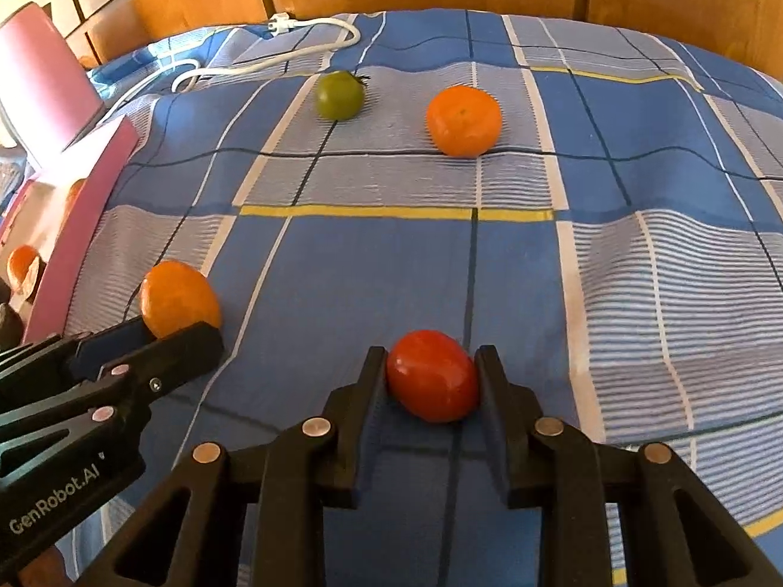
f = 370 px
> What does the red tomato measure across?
31 mm
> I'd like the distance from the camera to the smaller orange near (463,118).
173 mm
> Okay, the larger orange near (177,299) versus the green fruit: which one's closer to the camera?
the larger orange
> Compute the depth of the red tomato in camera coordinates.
104 mm
